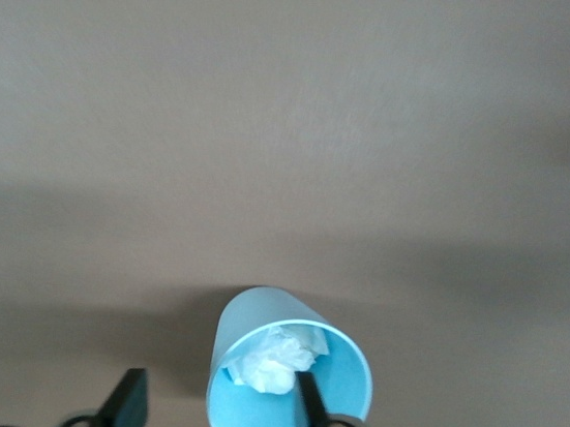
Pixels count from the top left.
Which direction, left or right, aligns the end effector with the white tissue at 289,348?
Right.
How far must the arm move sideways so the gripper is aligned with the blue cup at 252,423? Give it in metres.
Right: 0.014 m.
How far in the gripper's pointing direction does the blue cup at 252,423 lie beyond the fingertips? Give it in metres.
0.034 m.
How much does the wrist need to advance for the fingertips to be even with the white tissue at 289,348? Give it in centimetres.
5.1 cm.
